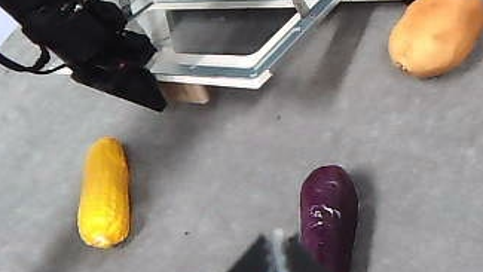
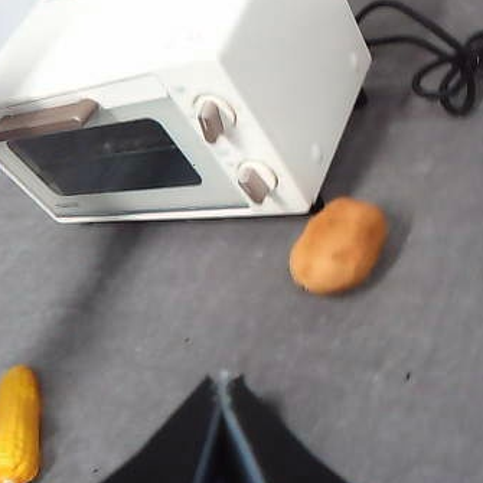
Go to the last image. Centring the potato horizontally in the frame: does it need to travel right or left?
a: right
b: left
b
